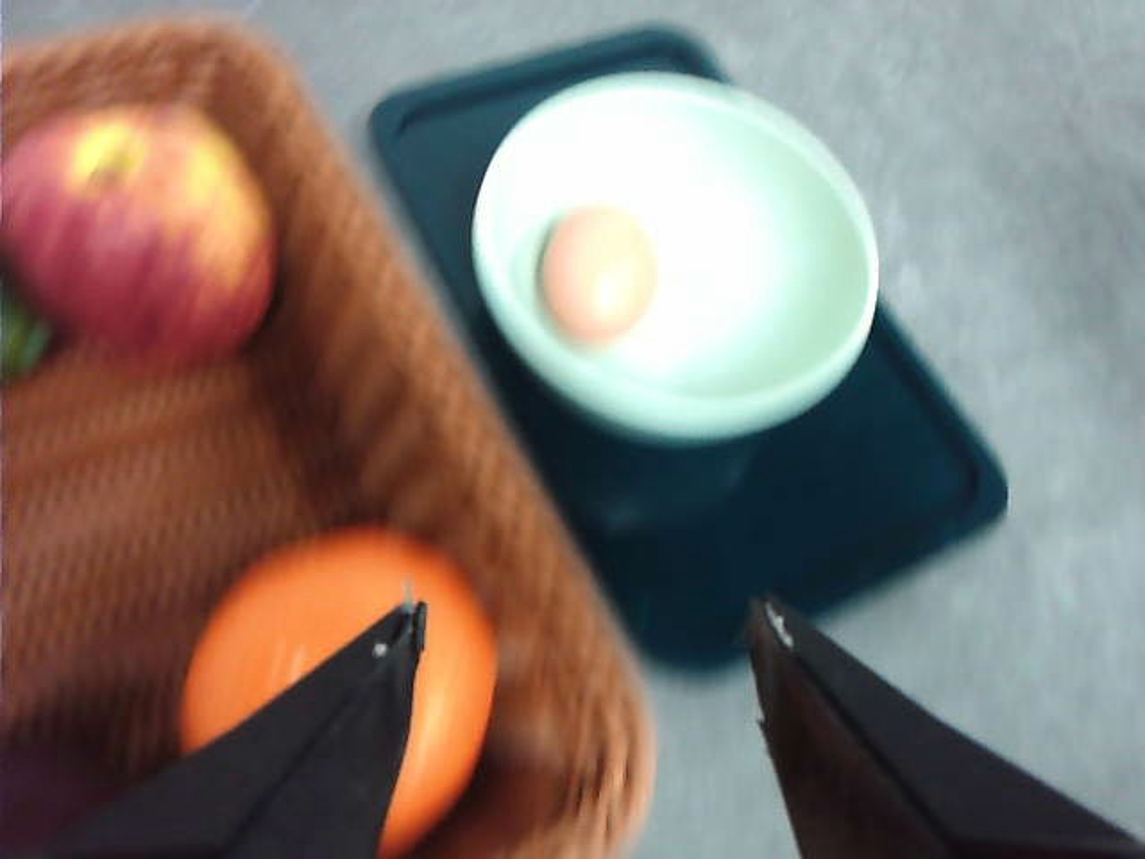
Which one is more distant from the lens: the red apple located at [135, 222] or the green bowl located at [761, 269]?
The green bowl
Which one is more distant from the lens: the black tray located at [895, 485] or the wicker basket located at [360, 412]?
The black tray
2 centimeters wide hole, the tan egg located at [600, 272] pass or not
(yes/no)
No
